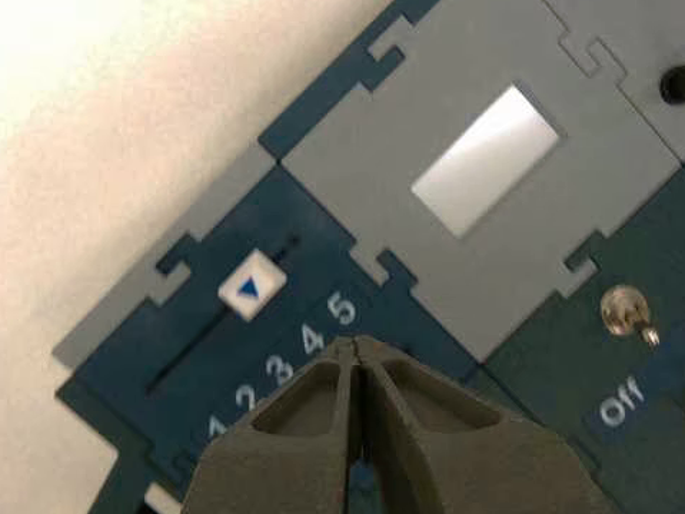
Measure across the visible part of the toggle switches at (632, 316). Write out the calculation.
Physical size ≈ 1.6 cm
Opposite edges: (605, 326), (650, 311)
Apparent size = sqrt((650 - 605)^2 + (326 - 311)^2) = 47 px
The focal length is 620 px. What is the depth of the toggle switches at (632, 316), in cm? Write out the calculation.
Depth = focal length * physical size / apparent size = 620 * 1.6 / 47 = 21.1 cm
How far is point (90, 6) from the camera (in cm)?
27.3
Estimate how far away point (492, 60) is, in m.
0.204
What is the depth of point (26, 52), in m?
0.274
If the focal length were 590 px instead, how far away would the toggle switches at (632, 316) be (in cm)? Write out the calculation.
Depth = focal length * physical size / apparent size = 590 * 1.6 / 47 = 20.1 cm
